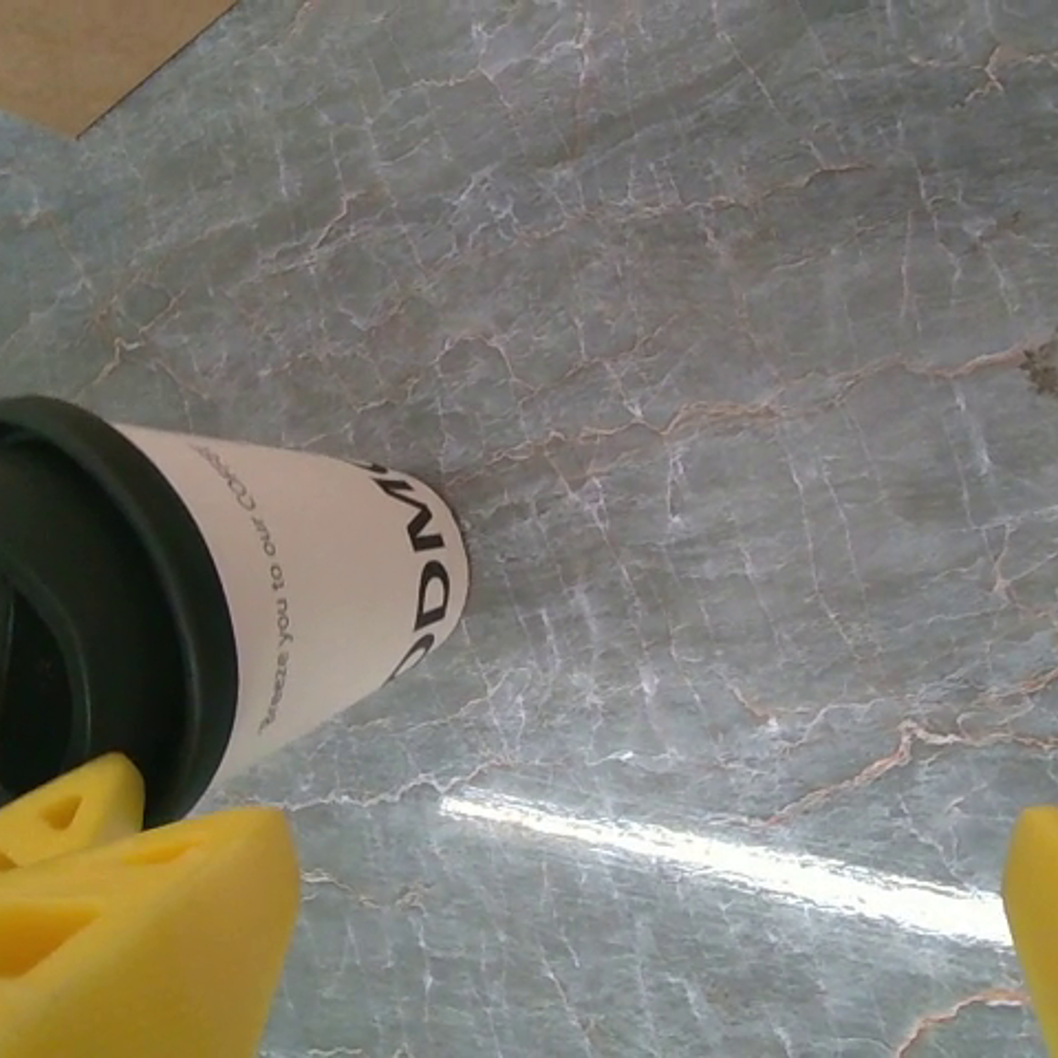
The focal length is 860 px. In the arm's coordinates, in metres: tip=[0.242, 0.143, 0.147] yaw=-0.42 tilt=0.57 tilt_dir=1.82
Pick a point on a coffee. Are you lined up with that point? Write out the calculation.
Coffee: at (263, 607)
Spot straight below the gripper: (845, 653)
Offset right in the image: about -0.091 m
Offset up in the image: about 0.019 m
Image right, in the arm's axes = (cos(yaw), sin(yaw)) = (cos(-0.42), sin(-0.42)) = (0.913, -0.408)
Image up, in the arm's axes = (-sin(yaw), cos(yaw)) = (0.408, 0.913)
Move = offset right * image right + offset up * image up = -0.091 * (0.913, -0.408) + 0.019 * (0.408, 0.913) = (-0.075, 0.054) m
New position = tip + move = (0.242, 0.143) + (-0.075, 0.054) = (0.167, 0.197) m
Distance to move = sqrt((-0.075)^2 + 0.054^2) = 0.092 m
Lined up (within 0.02 m)? 0.092 >= 0.02, so no
